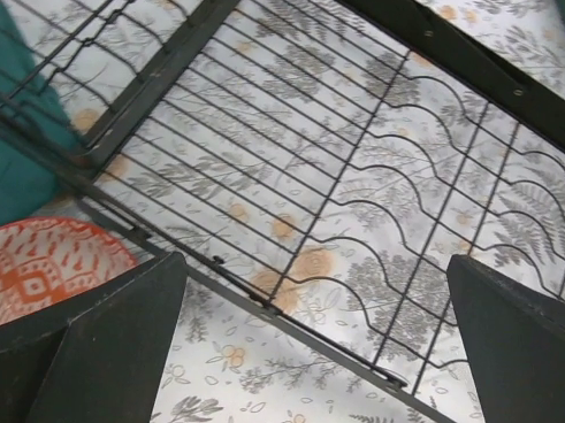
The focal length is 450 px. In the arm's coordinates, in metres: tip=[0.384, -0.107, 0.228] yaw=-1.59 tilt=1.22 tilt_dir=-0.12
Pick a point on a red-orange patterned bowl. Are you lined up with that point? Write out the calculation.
Red-orange patterned bowl: at (36, 268)
Going straight down, the gripper lands at: (245, 318)
Offset right in the picture ≈ -0.140 m
Offset up in the picture ≈ 0.024 m
Picture right, in the arm's axes = (cos(yaw), sin(yaw)) = (cos(-1.59), sin(-1.59)) = (-0.019, -1.000)
Picture up, in the arm's axes = (-sin(yaw), cos(yaw)) = (1.000, -0.019)
Move = offset right · picture right + offset up · picture up = -0.140 · (-0.019, -1.000) + 0.024 · (1.000, -0.019) = (0.027, 0.140) m
Goal = tip + move = (0.384, -0.107) + (0.027, 0.140) = (0.411, 0.033) m
Distance to move = √(0.027² + 0.140²) = 0.143 m
Lined up (within 0.02 m)? 0.143 ≥ 0.02, so no
